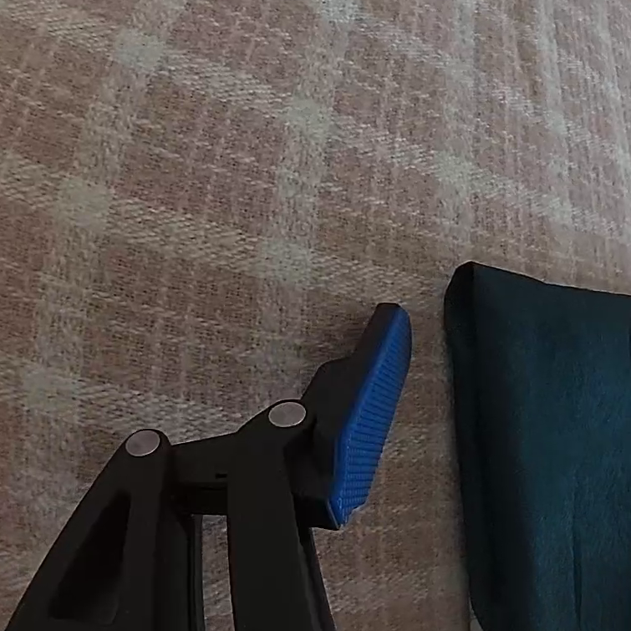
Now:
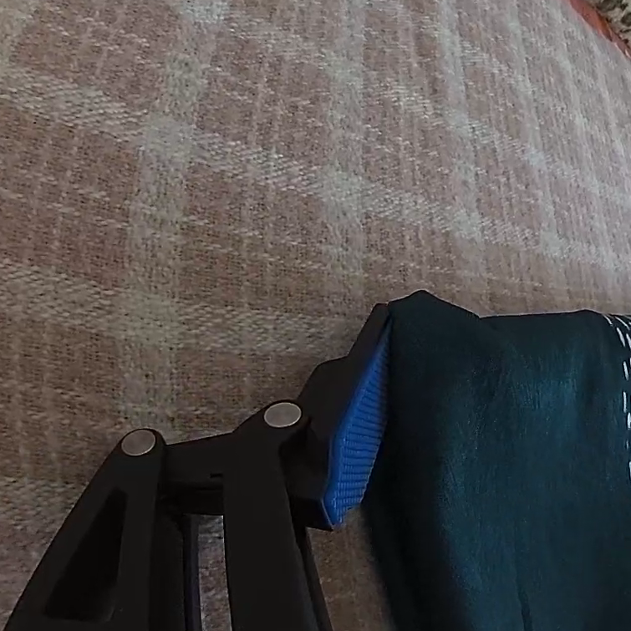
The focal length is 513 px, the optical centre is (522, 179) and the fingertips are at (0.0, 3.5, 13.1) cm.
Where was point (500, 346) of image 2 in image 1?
[560, 316]
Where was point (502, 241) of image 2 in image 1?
[590, 229]
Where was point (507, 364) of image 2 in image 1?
[567, 333]
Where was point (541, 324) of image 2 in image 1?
[602, 301]
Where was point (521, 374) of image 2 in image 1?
[582, 344]
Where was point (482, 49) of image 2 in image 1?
[576, 57]
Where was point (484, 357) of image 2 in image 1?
[545, 325]
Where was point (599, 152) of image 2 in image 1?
out of view
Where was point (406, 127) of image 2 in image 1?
[510, 122]
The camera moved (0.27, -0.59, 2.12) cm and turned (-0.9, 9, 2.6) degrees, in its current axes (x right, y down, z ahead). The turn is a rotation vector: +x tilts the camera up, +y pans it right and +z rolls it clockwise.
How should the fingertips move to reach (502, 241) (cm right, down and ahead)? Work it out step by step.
Match in image 1: (590, 229)
Lens distortion: small
Corrected for the turn = (590, 229) rotated by (0.9, -9, -2.6) degrees = (511, 219)
Parallax in y = 219 - 241 = -22 px
Pixels from centre = 219 - 179 = 40 px
Depth = (focal length * move down - pixels from centre * move ahead) / parallax = (513 * (-0.59) - 40 * 2.12) / (-22) = (-302.67 - 84.8) / (-22) = -387.47 / (-22) = 17.6 cm
Right of the camera = (x - centre x) * depth / focal length = (502 - 522) * 17.6 / 513 = -0.7 cm
Down from the camera = (y - centre y) * depth / focal length = (241 - 179) * 17.6 / 513 = 2.1 cm
Offset = (right, down, depth) - fingertips = (-0.7, 2.1, 17.6) - (0.0, 3.5, 13.1) = (-0.7, -1.4, 4.5) cm
Between the fingers? no
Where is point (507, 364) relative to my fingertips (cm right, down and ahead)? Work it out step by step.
Match in image 1: (567, 333)
Lens distortion: too large to triangulate
Depth: about 12.5 cm
Right of the camera: about -0.4 cm
Down from the camera: about 4.7 cm
Offset = (right, down, depth) - fingertips = (-0.4, 4.7, 12.5) - (0.0, 3.5, 13.1) = (-0.4, 1.2, -0.6) cm
Between the fingers? maybe
